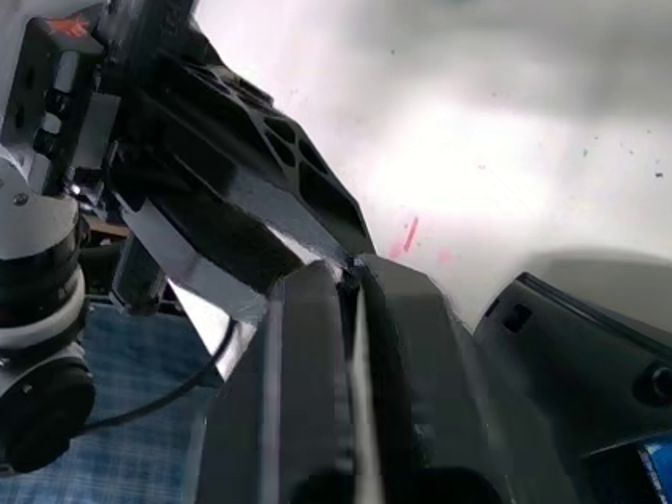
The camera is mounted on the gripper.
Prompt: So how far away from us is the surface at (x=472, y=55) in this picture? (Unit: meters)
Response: Roughly 0.239 meters

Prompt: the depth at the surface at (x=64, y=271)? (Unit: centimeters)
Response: Roughly 26.6 centimeters

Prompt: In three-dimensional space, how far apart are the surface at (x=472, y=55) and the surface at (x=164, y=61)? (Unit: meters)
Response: Roughly 0.135 meters

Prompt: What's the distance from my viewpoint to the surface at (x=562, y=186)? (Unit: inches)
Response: Roughly 7.7 inches

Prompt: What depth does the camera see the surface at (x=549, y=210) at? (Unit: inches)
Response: Roughly 7.8 inches

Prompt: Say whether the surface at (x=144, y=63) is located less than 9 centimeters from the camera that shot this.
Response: No

